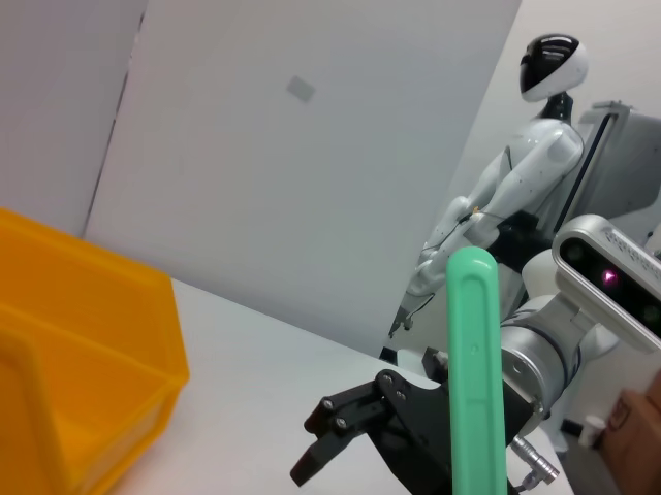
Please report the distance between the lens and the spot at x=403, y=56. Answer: roughly 72.7 cm
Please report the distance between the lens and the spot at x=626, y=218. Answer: roughly 187.9 cm
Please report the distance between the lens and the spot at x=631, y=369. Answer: roughly 287.6 cm
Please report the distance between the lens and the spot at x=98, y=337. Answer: roughly 41.8 cm
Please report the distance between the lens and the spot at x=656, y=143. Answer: roughly 182.7 cm
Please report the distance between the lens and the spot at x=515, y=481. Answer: roughly 58.0 cm
